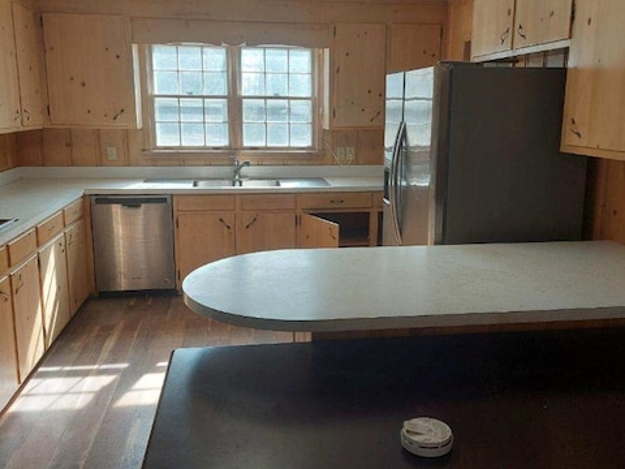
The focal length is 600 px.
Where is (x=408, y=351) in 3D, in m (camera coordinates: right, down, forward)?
(0.27, 0.33, 1.69)

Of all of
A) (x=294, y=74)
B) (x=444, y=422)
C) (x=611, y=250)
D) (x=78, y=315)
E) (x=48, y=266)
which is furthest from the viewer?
(x=294, y=74)

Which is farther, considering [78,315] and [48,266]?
[78,315]

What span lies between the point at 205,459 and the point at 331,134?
3917mm

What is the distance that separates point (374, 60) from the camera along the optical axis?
462 cm

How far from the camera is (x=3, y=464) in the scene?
239cm

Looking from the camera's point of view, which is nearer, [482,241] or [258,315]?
[258,315]

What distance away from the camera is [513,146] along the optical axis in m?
2.35

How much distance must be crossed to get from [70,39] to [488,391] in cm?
399

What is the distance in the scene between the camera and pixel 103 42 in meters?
4.34

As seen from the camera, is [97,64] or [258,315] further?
[97,64]

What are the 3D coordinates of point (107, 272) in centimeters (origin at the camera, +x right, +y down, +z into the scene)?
(-147, 28, 431)

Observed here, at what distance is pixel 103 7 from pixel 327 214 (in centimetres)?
220

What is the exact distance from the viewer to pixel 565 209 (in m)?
2.39

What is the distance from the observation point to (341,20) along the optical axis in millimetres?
4564

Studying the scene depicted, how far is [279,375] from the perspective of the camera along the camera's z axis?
1534 mm

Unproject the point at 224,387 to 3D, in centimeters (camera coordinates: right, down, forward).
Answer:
(-22, 38, 148)

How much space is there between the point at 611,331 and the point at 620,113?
68cm

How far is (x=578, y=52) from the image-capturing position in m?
2.07

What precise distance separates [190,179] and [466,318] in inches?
142

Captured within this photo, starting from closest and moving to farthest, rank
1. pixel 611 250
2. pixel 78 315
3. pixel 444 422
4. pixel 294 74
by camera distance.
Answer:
pixel 444 422 → pixel 611 250 → pixel 78 315 → pixel 294 74

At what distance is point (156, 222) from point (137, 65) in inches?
48.5

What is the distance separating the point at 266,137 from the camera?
490 cm
